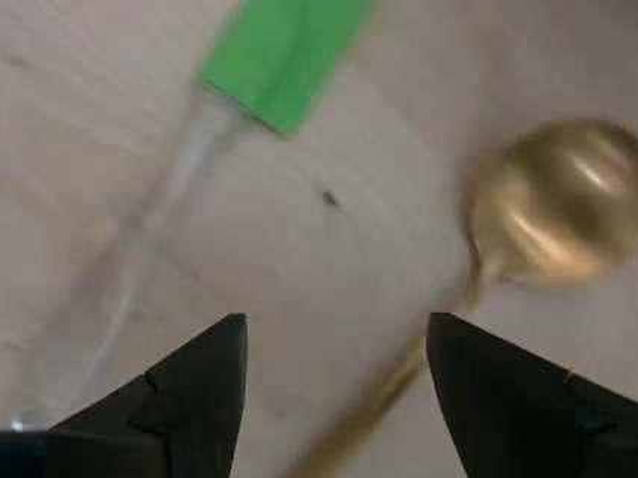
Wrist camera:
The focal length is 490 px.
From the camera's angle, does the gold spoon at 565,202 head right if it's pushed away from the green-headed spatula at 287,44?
Yes.
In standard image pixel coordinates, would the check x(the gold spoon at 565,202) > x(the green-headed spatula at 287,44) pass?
Yes.
